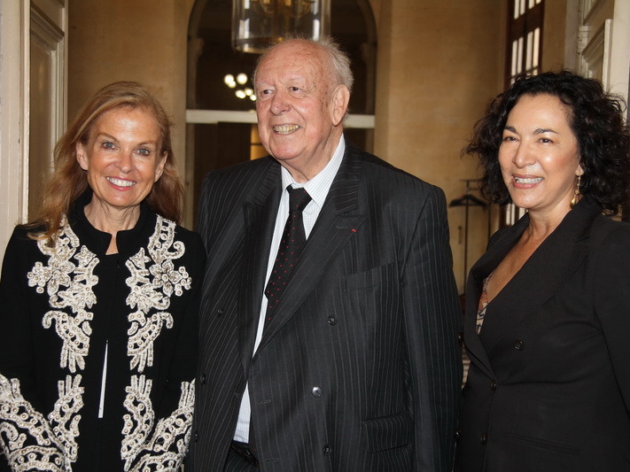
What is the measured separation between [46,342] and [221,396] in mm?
582

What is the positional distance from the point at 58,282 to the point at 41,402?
0.38m

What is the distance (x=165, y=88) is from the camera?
1055 cm

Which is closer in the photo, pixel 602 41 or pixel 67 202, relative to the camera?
pixel 67 202

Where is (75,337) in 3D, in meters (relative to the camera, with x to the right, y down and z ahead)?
(-0.76, 0.32, 2.27)

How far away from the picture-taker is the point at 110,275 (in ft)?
7.75

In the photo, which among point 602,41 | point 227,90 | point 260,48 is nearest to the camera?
point 602,41

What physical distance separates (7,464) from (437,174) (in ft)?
31.2

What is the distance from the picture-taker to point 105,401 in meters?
2.29

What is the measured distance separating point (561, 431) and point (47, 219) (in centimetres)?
177

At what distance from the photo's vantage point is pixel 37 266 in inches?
90.7

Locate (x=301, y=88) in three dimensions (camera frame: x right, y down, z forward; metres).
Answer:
(-0.05, -0.52, 2.52)

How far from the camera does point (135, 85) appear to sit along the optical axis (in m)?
2.48

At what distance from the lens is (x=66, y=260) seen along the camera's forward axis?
234 centimetres

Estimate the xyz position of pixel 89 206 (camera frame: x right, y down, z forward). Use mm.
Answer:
(-795, -103, 2539)

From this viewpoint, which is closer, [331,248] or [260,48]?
[331,248]

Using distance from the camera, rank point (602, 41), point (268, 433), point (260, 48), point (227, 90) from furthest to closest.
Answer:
1. point (227, 90)
2. point (260, 48)
3. point (602, 41)
4. point (268, 433)

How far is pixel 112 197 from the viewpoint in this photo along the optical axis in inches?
94.5

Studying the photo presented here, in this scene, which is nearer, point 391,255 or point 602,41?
point 391,255

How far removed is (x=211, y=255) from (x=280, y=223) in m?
0.28

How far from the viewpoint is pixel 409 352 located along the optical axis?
93.0 inches

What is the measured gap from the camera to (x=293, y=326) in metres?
2.30

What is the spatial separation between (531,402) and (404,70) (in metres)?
9.55
